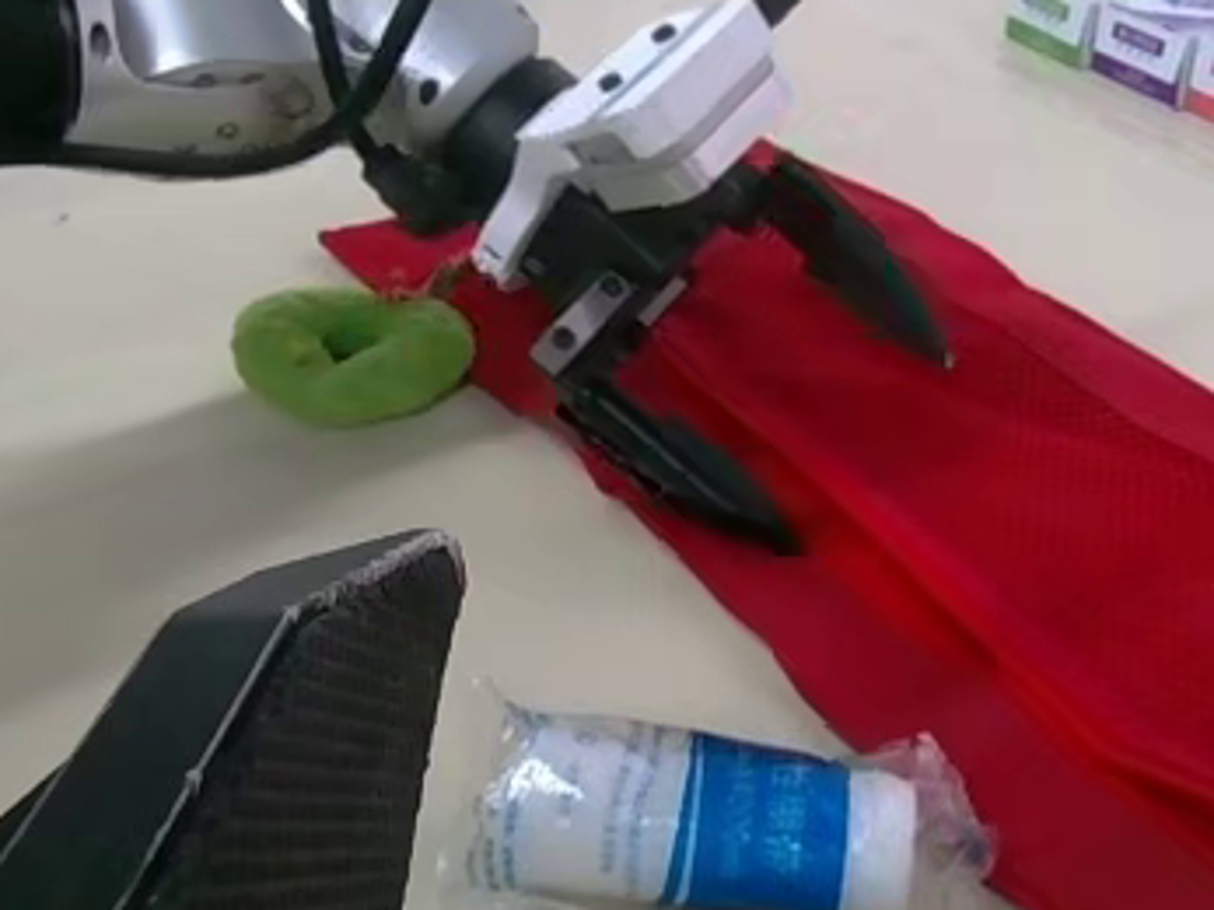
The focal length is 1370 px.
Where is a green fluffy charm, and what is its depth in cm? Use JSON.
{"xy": [341, 358], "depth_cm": 40.7}
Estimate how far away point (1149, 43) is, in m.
0.622
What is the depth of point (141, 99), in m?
0.325
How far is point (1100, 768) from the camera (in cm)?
29.8
